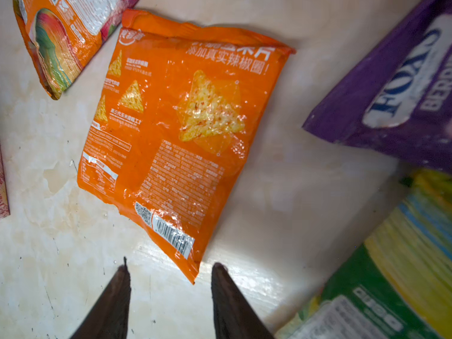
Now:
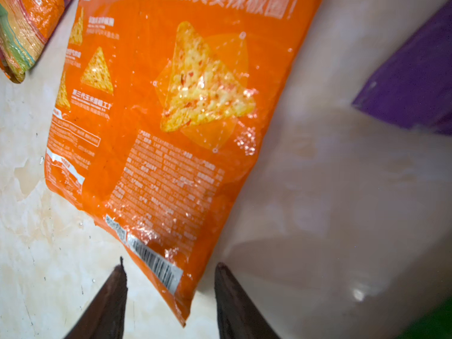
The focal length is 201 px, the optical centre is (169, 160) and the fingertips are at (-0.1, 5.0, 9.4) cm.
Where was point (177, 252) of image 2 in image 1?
[191, 226]
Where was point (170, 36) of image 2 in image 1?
[188, 78]
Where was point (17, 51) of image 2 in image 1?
[59, 75]
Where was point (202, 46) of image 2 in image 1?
[210, 86]
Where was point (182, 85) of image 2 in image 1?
[195, 110]
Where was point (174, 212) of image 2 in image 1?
[189, 197]
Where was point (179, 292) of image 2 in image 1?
[191, 256]
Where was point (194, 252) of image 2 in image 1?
[203, 225]
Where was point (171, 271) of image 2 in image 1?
[186, 240]
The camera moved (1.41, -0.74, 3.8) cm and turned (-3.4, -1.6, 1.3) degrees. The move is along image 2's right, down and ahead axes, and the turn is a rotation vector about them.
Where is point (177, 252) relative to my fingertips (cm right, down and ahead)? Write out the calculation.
In image 1: (191, 226)
Lens distortion: small
With the camera's turn undone = (191, 226) rotated by (3.4, 1.6, -1.3) degrees = (198, 213)
Parallax in y = 213 - 252 = -39 px
Pixels from centre = 213 - 160 = 53 px
Depth = (focal length × move down - pixels from centre × move ahead) / parallax = (201 × (-0.74) - 53 × 3.8) / (-39) = (-148.74 - 201.4) / (-39) = -350.14 / (-39) = 9.0 cm
Right of the camera ≈ 0.4 cm
Down from the camera ≈ 3.9 cm
From the fingertips = (right, down, depth) - fingertips = (0.4, 3.9, 9.0) - (-0.1, 5.0, 9.4) = (0.5, -1.1, -0.4) cm
Between the fingers? maybe
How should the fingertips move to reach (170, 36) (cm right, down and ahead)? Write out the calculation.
In image 1: (188, 78)
Lens distortion: small
With the camera's turn undone = (188, 78) rotated by (3.4, 1.6, -1.3) degrees = (192, 63)
Parallax in y = 63 - 36 = 27 px
Pixels from centre = 63 - 160 = -97 px
Depth = (focal length × move down - pixels from centre × move ahead) / parallax = (201 × (-0.74) - (-97) × 3.8) / 27 = (-148.74 - (-368.6)) / 27 = 219.86 / 27 = 8.1 cm
Right of the camera ≈ 0.0 cm
Down from the camera ≈ -4.7 cm
From the fingertips = (right, down, depth) - fingertips = (0.0, -4.7, 8.1) - (-0.1, 5.0, 9.4) = (0.1, -9.7, -1.3) cm
Between the fingers? no
